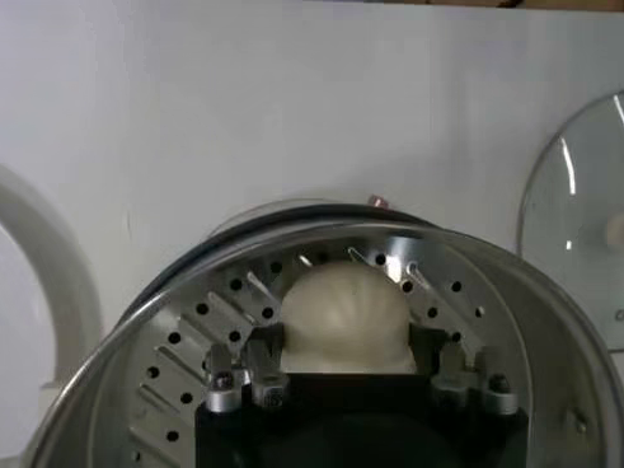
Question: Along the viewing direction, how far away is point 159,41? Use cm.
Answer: That's 34.2 cm.

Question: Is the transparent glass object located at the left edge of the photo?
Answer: No, the transparent glass object is located at the right edge of the photo.

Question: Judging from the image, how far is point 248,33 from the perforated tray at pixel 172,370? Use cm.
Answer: Straight line: 27.1 cm.

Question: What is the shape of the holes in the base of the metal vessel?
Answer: Small and round.

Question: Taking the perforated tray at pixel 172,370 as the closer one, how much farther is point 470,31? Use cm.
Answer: 12.5 cm behind.

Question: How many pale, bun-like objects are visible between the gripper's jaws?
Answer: There is one pale, bun-like object between the gripper's jaws.

